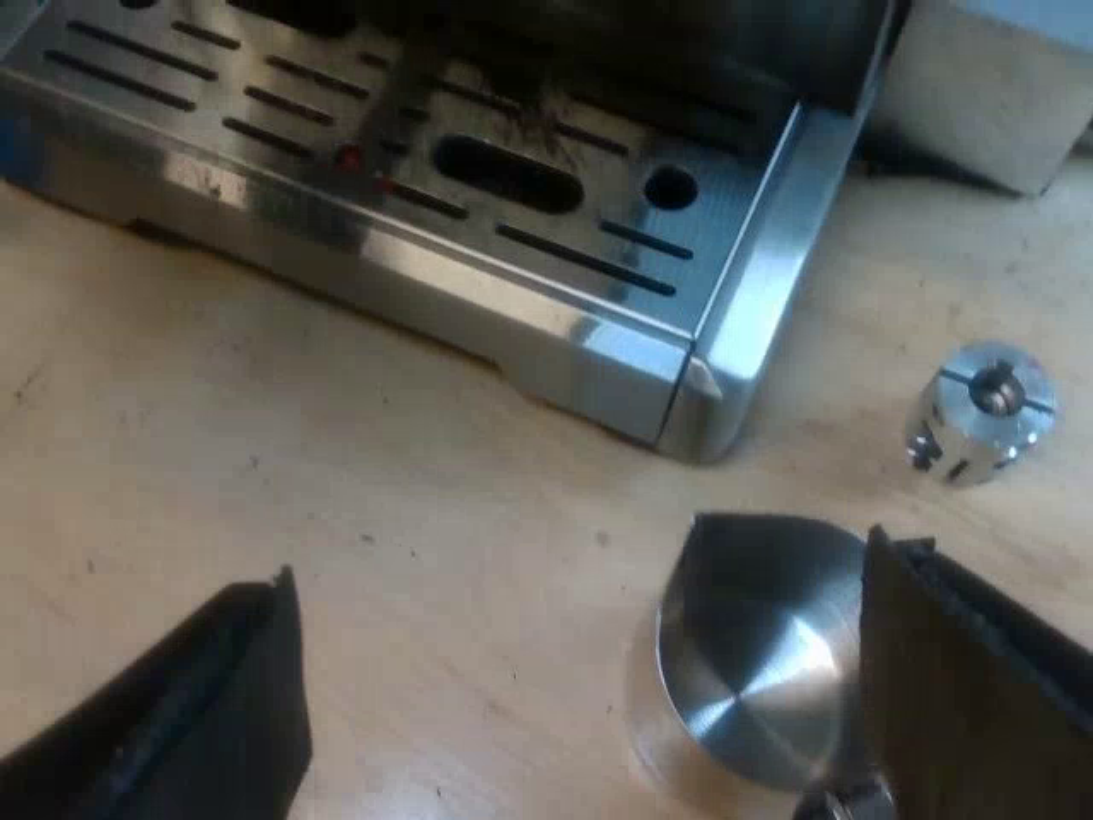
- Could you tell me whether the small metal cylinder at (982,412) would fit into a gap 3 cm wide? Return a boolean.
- False
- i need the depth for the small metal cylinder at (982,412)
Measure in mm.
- 363 mm
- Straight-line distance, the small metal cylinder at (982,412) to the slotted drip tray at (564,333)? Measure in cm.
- 14.7 cm
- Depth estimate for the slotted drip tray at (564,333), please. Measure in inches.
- 14.0 in
